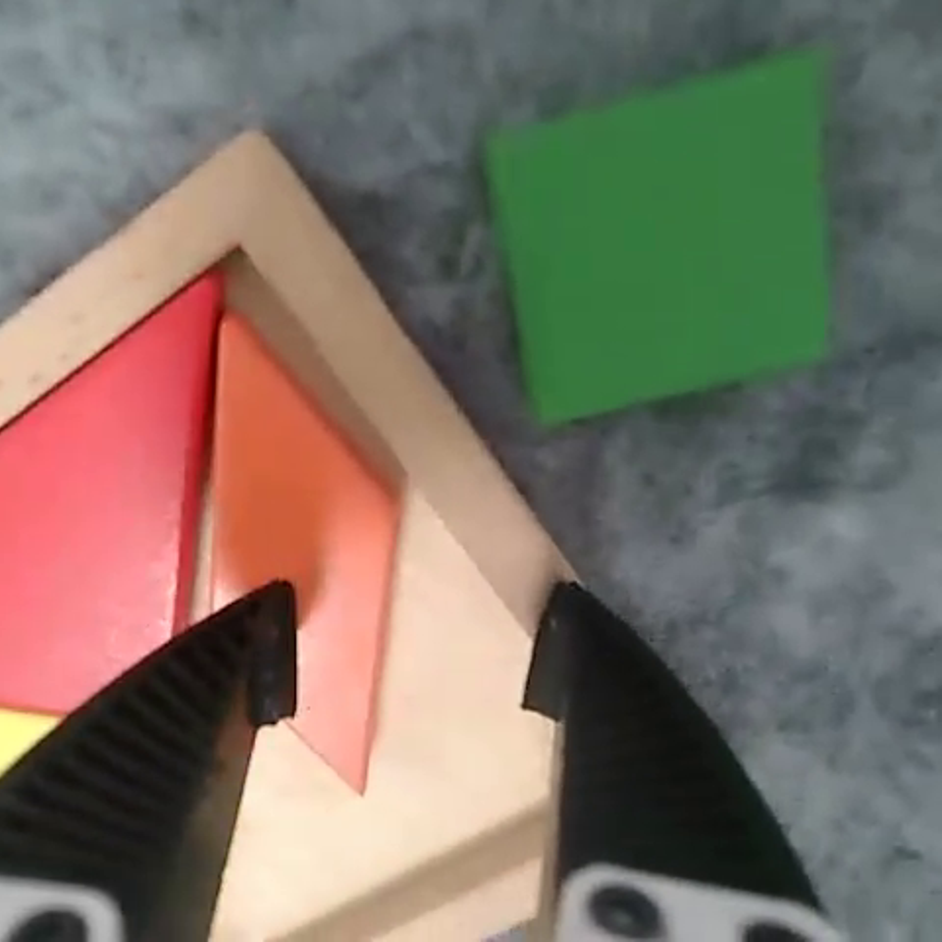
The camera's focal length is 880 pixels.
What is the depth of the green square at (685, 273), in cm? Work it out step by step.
Real size ≈ 3.5 cm
Endpoints: (644, 96), (711, 383)
Apparent size = √((711 - 644)² + (383 - 96)²) = 295 px
Distance from the camera = focal length × real size / apparent size = 880 × 3.5 / 295 = 10.4 cm
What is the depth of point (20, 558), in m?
0.127
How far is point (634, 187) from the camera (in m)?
0.101
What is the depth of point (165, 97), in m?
0.110
